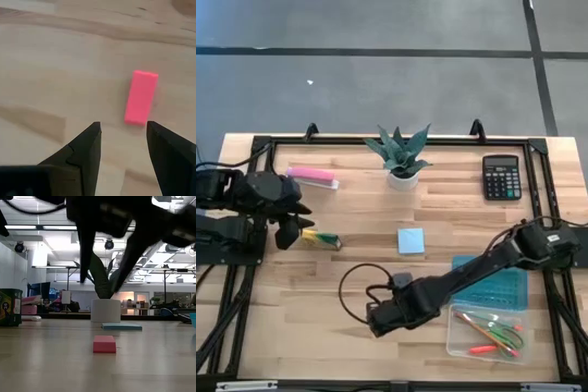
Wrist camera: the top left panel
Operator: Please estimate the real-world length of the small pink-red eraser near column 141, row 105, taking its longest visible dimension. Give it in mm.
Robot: roughly 48 mm
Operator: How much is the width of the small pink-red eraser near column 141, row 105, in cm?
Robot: roughly 2.0 cm
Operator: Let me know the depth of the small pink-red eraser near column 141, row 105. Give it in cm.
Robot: roughly 15.2 cm
